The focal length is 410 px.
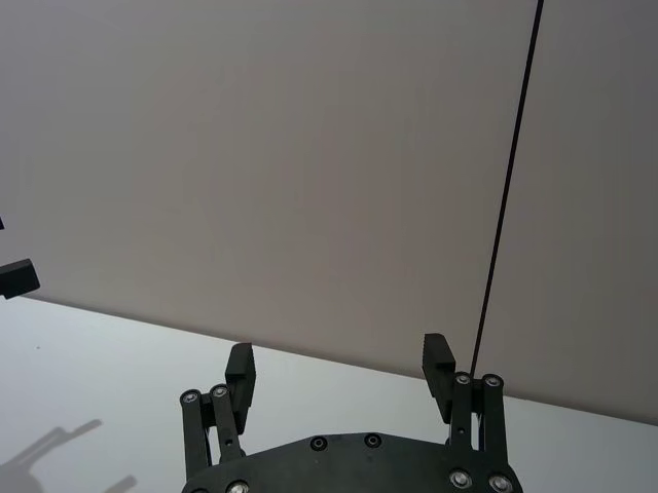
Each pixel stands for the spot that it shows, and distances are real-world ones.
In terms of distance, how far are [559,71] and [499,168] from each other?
8.4 centimetres

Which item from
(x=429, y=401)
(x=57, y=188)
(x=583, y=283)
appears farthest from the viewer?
(x=57, y=188)

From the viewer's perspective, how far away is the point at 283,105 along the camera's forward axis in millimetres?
381

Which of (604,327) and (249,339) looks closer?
(604,327)

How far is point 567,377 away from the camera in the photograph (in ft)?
1.320

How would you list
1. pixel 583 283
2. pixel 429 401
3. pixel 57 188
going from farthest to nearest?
pixel 57 188 → pixel 429 401 → pixel 583 283

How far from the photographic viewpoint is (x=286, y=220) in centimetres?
42.6

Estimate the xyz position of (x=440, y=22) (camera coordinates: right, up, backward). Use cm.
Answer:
(8.9, 17.9, -31.9)

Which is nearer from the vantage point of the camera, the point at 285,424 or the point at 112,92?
the point at 285,424

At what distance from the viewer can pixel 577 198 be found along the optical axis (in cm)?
33.8

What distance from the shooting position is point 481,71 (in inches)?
12.74

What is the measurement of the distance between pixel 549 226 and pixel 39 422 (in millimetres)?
505

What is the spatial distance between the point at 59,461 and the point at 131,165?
300mm

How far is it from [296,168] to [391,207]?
0.331ft

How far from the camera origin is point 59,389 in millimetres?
416

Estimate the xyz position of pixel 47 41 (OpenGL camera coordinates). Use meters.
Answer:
(-0.296, 0.217, -0.424)

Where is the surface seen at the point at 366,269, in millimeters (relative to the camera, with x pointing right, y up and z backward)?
(40, -24, -421)

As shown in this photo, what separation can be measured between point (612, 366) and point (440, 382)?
0.337 metres

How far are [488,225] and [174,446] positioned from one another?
0.349 metres

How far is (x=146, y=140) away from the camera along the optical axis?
43.9 cm

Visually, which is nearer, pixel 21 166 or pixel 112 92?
pixel 112 92

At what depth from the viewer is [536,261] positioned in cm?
36.8

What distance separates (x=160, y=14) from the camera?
0.382 m
